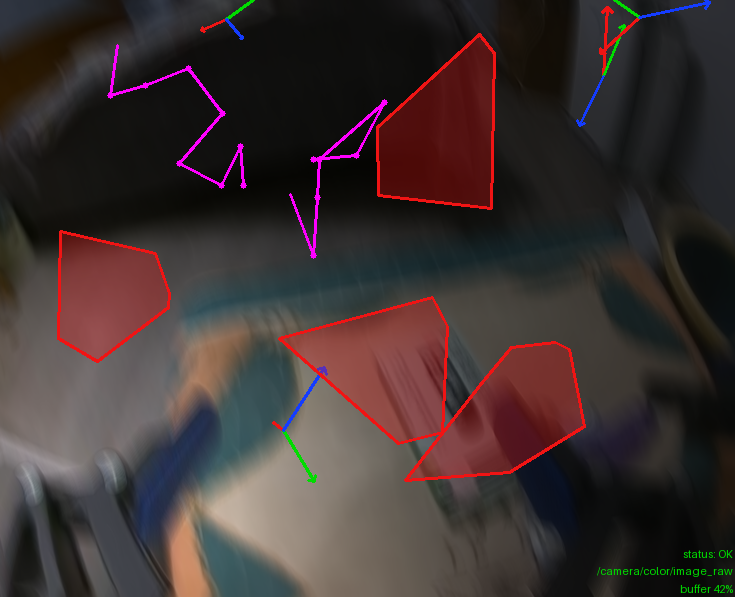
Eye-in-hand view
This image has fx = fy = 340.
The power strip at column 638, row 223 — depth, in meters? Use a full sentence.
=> The scene depth at the power strip at column 638, row 223 is 0.627 m.
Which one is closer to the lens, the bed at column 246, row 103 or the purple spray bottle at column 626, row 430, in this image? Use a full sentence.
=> Between the purple spray bottle at column 626, row 430 and the bed at column 246, row 103, the nearer to the camera turns out to be the purple spray bottle.
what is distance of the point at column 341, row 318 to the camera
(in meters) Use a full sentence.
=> From where the picture was taken, the point at column 341, row 318 is about 0.298 m away.
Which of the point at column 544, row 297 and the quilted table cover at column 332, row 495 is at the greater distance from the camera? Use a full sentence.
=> Of the point at column 544, row 297 and the quilted table cover at column 332, row 495, the one with the larger depth is the point at column 544, row 297.
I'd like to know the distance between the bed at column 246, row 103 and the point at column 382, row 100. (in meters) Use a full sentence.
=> Measured in 3D, the distance from the bed at column 246, row 103 to the point at column 382, row 100 is 0.292 m.
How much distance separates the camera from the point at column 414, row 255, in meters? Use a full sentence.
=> From the lens, the point at column 414, row 255 is about 0.333 m away.
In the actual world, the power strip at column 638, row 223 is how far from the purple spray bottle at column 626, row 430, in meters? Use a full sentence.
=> The distance from the power strip at column 638, row 223 to the purple spray bottle at column 626, row 430 is 0.710 m.
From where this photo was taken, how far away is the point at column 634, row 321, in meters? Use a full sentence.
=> From where the picture was taken, the point at column 634, row 321 is about 0.264 m away.
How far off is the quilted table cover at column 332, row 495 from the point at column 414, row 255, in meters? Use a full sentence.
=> The distance from the point at column 414, row 255 to the quilted table cover at column 332, row 495 is 0.229 m.
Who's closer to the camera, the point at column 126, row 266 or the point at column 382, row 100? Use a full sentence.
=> In the depth comparison of the point at column 126, row 266 and the point at column 382, row 100, the closer one is the point at column 382, row 100.
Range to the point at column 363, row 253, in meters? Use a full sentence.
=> The point at column 363, row 253 has a depth from the camera of 0.690 m.
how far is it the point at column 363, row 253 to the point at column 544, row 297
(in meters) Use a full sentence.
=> Going straight from the point at column 363, row 253 to the point at column 544, row 297 covers 0.441 m.
